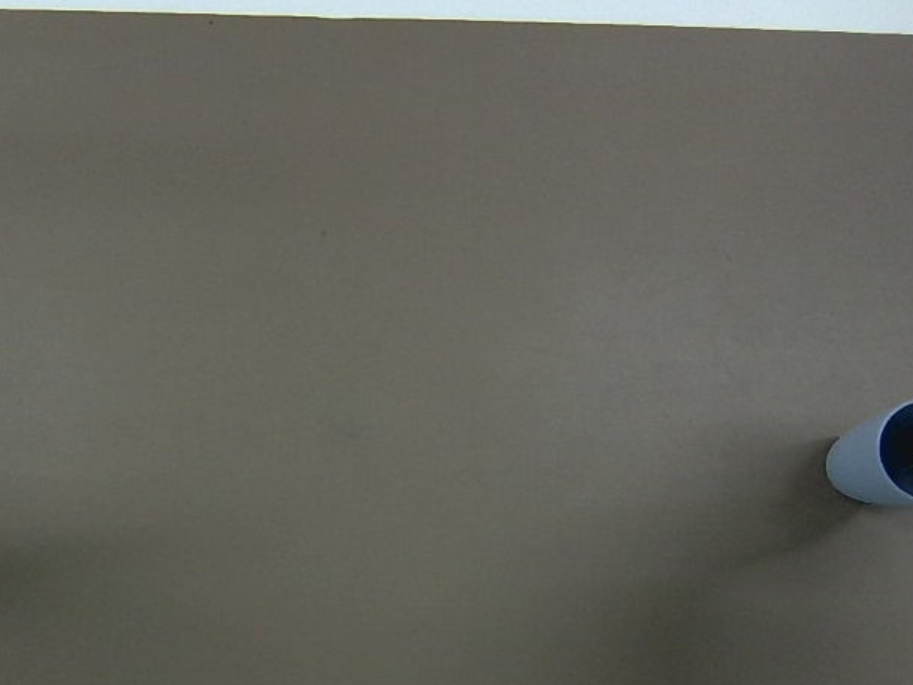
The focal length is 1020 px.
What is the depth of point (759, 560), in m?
0.847
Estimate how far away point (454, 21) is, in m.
0.885
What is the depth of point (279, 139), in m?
0.881
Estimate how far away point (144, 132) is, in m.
0.879
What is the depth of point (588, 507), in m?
0.849
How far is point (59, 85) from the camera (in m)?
0.880
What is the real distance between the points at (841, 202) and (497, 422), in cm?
35.6
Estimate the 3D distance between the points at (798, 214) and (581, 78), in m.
0.221
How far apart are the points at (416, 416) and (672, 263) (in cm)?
25.8
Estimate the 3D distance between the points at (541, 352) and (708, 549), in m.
0.216
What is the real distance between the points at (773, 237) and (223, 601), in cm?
56.3
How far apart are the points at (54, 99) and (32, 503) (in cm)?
35.0
